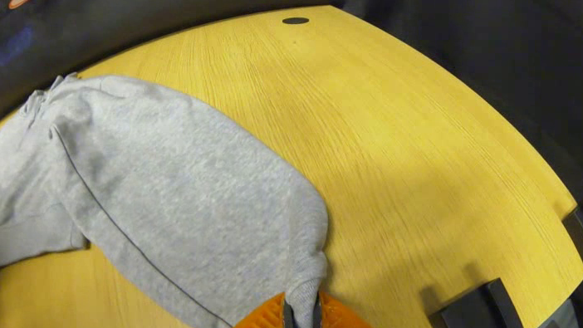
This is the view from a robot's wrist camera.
### Distance of pixel column 418, row 87 from the lens, in meters? A rough figure will do.
0.30

### How far does pixel column 418, row 87 sit from pixel column 282, row 327, in meters? A rough figure will do.
0.32

### Along the viewing direction, how far away is pixel column 493, row 71, in meters? A rough figure will do.
0.49

### Measure pixel column 139, row 286 to pixel column 202, row 79, straight line. Give it in meters. A rough figure will do.
0.30

### Is pixel column 282, row 327 less than 0.06 m out from the lens? Answer yes or no.
no

### Camera distance of pixel column 202, row 79, in meters? A rough figure will do.
0.35

### Of pixel column 139, row 286 and pixel column 471, row 213, which lies nearer to the camera?
pixel column 139, row 286

### What's the straight distance from pixel column 493, row 71 over to pixel column 312, row 305, in meters? A rough figure will do.
0.72

